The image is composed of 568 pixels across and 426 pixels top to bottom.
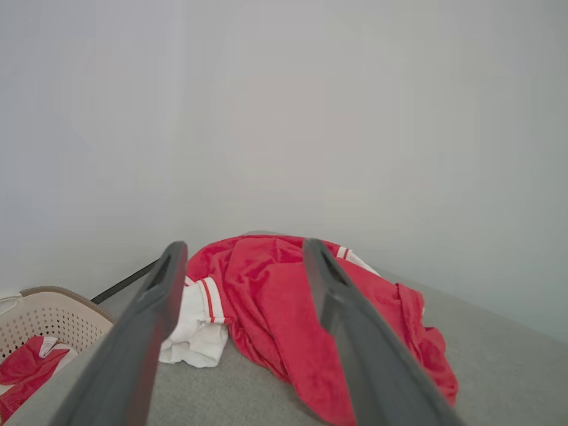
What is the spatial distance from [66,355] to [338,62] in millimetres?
788

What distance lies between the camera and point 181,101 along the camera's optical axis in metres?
0.70

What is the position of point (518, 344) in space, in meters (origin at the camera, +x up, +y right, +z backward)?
(-0.159, 0.283, -0.380)

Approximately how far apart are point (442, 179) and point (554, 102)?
0.19 m

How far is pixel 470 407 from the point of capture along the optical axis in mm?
281

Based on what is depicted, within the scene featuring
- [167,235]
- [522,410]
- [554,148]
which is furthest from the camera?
[167,235]

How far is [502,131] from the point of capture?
49.5cm

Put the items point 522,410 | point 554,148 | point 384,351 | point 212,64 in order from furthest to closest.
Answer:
point 212,64, point 554,148, point 522,410, point 384,351

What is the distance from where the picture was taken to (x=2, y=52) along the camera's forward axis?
1.195ft

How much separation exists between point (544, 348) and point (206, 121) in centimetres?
70.5

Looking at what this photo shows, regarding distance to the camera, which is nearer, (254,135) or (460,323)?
(460,323)

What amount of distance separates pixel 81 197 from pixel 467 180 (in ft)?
2.45

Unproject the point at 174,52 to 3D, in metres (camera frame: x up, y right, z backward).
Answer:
(0.393, -0.267, -0.671)

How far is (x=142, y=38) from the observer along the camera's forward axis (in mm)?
579

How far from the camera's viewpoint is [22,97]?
40.9 centimetres

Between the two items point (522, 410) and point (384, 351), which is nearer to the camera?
point (384, 351)

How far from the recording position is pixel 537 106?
1.540 ft

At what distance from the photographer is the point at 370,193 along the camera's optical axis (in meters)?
0.60

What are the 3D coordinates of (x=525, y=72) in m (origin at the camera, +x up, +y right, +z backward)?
(0.211, 0.362, -0.459)

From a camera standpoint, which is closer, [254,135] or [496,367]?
[496,367]

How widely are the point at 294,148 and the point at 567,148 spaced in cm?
43.9

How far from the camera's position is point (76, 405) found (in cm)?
4.9

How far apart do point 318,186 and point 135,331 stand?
22.89 inches
